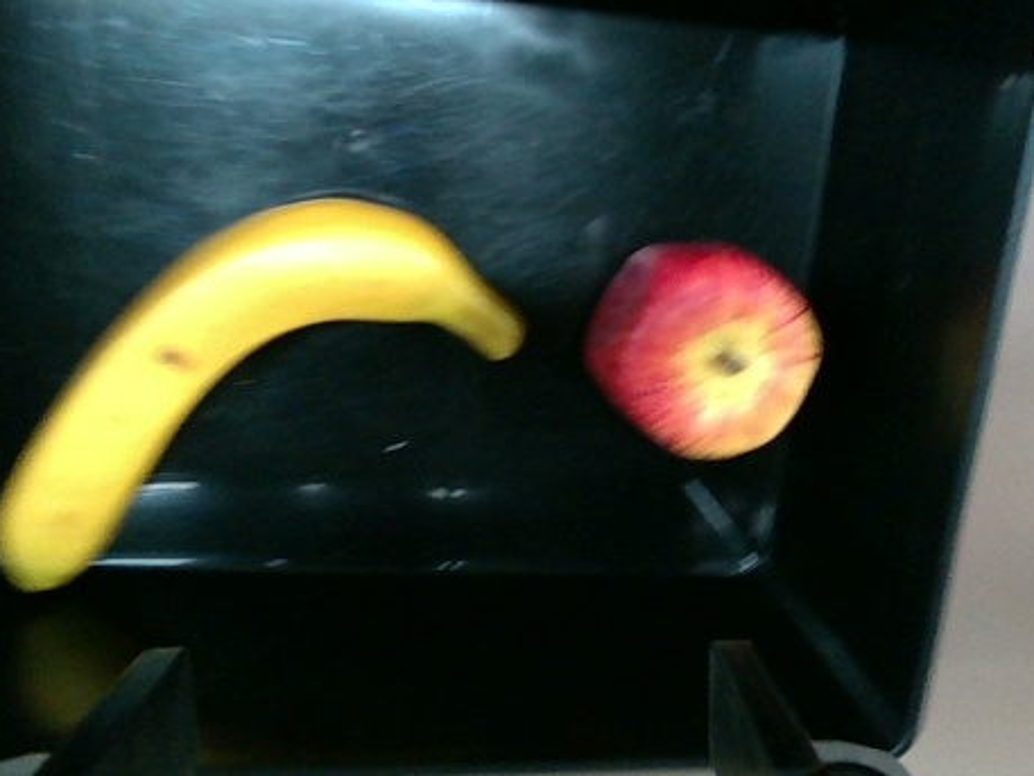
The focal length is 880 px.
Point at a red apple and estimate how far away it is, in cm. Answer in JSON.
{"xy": [702, 345], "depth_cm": 26.3}
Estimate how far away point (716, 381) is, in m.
0.266
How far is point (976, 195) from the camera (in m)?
0.239
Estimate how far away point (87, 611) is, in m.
0.298
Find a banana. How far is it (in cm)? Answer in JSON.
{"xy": [311, 261], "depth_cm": 26.9}
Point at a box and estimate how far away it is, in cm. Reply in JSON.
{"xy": [89, 30], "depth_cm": 27.8}
